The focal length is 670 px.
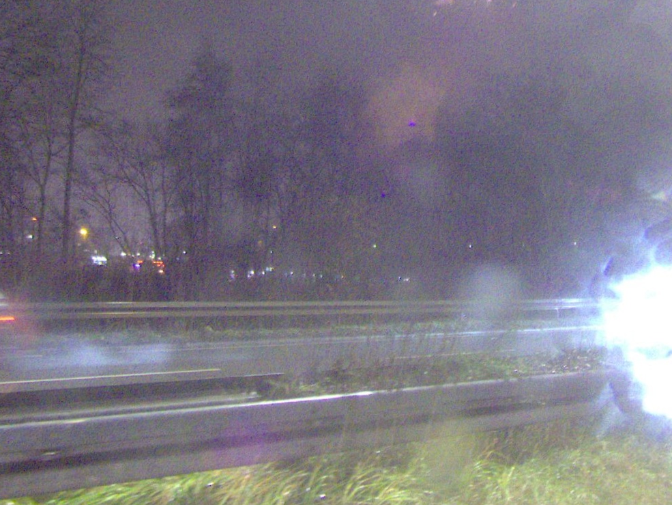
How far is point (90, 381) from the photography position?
8.03 m

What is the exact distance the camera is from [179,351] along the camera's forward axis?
11220 mm

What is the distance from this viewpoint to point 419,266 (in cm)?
2521

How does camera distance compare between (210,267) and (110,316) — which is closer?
(110,316)

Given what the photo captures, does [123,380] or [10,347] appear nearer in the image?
[123,380]

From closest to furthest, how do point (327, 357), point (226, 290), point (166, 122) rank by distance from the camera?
point (327, 357) < point (226, 290) < point (166, 122)

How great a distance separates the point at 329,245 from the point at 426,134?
120 ft

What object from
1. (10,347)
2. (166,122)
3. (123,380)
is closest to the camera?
(123,380)

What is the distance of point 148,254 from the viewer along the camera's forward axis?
1770 cm

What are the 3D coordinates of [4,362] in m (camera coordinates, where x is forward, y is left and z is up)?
(9.39, 4.58, -1.46)

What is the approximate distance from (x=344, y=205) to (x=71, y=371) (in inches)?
538

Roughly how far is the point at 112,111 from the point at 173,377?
39.0 m

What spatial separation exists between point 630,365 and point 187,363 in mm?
6883

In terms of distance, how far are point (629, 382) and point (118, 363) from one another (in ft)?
24.5

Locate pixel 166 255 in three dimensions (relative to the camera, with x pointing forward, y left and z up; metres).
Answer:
(17.83, 4.45, -0.07)

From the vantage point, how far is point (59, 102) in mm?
37569

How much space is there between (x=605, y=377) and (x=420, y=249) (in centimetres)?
1938

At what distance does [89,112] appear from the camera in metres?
36.2

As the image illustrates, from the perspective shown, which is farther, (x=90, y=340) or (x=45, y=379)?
(x=90, y=340)

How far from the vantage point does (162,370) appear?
9.24 metres

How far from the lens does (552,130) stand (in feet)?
77.1

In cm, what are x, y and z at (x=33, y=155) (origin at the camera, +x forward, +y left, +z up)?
(3618, 1604, 492)

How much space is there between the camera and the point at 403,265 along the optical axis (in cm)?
2305
